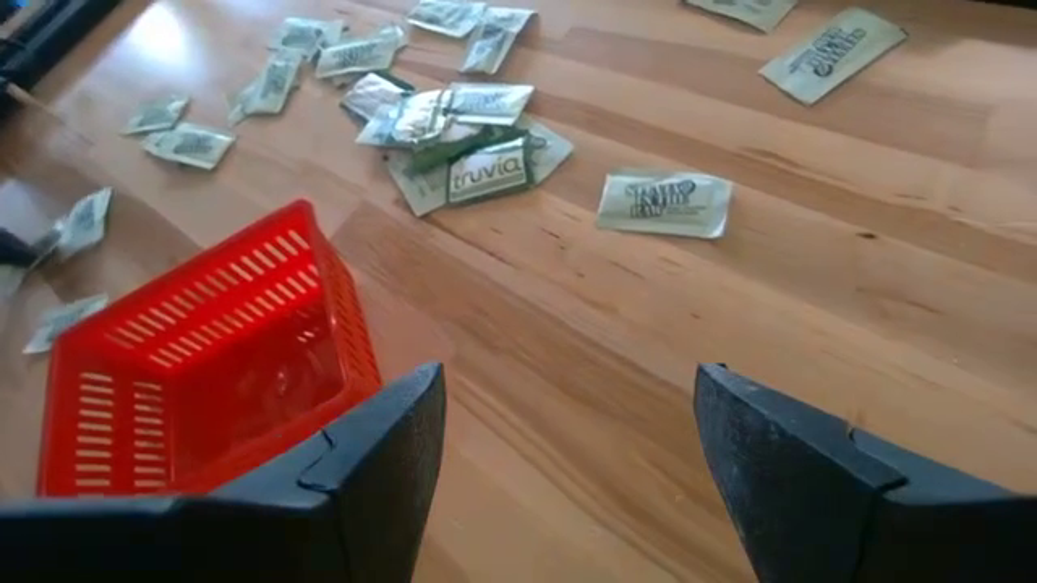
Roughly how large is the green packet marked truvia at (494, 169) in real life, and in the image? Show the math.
Actual size ≈ 5.0 cm
Endpoints: (448, 181), (530, 161)
Size in the image = √((530 - 448)² + (181 - 161)²) = 84 px
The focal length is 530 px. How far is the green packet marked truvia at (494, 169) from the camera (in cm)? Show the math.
Depth = focal length · actual size / size in the image = 530 · 5.0 / 84 = 31.5 cm
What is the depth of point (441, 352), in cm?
26.2
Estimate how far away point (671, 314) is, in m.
0.236
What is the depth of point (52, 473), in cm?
22.8
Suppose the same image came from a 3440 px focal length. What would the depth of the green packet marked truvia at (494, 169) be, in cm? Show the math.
Depth = focal length · actual size / size in the image = 3440 · 5.0 / 84 = 204.8 cm
